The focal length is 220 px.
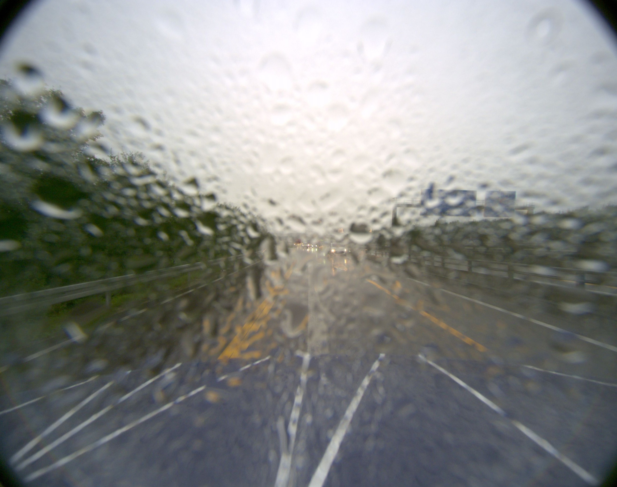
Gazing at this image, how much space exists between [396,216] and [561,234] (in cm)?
2377

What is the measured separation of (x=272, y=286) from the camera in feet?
28.0

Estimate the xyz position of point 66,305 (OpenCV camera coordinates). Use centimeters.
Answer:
(-504, 124, 449)

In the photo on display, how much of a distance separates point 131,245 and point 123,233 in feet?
2.19

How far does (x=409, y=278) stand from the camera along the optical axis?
11.8m

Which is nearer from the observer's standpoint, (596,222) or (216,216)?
(216,216)

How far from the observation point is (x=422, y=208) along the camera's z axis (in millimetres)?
34958

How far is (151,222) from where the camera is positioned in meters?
11.9

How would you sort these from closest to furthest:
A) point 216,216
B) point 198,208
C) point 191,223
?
point 191,223, point 198,208, point 216,216

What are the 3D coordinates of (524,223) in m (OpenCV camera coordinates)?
(39.55, -4.10, 39.85)

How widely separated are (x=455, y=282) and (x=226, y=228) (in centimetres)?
2292

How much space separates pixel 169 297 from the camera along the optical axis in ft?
24.3

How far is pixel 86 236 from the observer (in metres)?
8.12

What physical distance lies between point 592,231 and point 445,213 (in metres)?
17.1

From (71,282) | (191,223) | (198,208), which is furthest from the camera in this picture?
(198,208)

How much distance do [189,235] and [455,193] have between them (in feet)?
126

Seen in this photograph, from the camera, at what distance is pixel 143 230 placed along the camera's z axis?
11.5 metres

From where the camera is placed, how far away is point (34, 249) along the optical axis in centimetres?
620

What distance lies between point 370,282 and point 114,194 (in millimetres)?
12900

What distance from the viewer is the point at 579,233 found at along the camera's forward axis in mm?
30145

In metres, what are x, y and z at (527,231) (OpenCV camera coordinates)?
(36.87, -2.53, 36.66)

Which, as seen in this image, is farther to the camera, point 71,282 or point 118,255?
point 118,255

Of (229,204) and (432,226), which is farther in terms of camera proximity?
(432,226)
